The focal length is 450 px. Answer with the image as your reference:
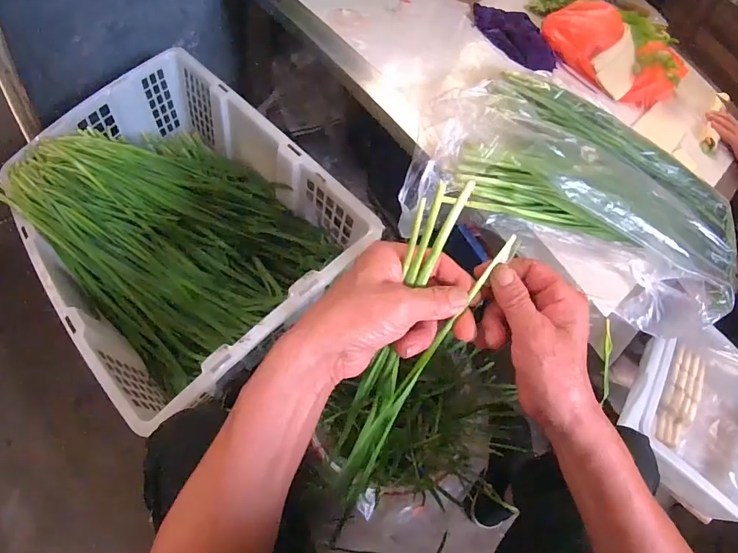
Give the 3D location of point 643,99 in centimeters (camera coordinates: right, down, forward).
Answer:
(44.8, -30.0, 60.4)

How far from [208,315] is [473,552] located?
659 mm

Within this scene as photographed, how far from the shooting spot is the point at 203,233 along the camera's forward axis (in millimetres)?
531

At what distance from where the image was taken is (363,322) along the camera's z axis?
0.28 metres

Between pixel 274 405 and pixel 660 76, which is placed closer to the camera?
pixel 274 405

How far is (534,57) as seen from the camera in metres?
0.58

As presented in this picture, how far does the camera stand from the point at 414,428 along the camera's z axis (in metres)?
0.59

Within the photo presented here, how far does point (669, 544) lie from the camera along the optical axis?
0.24 meters

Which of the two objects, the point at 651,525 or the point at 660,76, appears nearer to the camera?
the point at 651,525

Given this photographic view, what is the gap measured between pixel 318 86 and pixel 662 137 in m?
0.65

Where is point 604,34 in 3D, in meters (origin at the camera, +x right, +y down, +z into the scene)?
(0.369, -0.397, 0.574)

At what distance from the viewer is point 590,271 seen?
0.43m

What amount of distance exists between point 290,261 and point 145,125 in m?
0.35

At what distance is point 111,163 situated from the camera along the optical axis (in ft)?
1.68

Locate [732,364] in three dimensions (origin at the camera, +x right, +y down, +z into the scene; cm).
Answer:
(57.4, 14.0, 53.2)

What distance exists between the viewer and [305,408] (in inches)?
11.26

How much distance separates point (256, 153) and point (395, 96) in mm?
209

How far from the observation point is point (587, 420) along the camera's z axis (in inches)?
10.69

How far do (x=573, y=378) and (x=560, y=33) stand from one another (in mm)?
576

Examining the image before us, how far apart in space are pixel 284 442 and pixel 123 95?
1.899 feet
